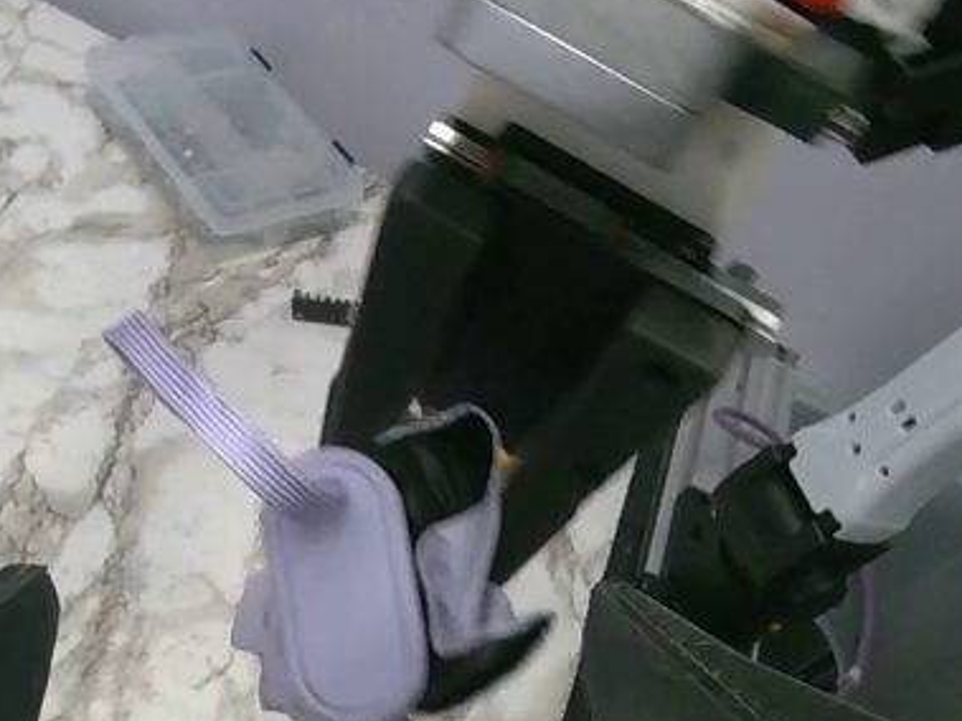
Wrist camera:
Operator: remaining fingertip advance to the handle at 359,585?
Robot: 1.0 in more.
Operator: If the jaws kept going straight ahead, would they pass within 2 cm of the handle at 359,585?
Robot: nope
